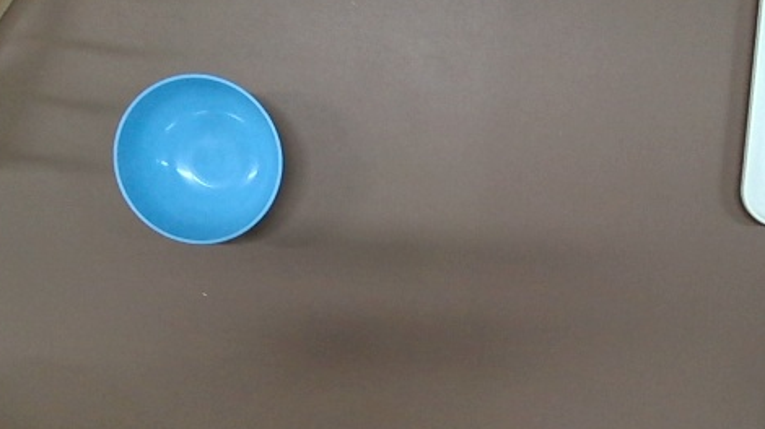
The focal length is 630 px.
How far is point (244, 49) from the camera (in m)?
0.536
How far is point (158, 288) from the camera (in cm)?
56.6
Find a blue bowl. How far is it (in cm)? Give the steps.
Pixel: (199, 158)
Opposite edges: (114, 159), (282, 159)
Size in pixels = 282 - 114 = 168 px
Physical size ≈ 13.2 cm
Distance = focal length * physical size / size in pixels = 630 * 13.2 / 168 = 49.5 cm
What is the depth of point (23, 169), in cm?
55.3
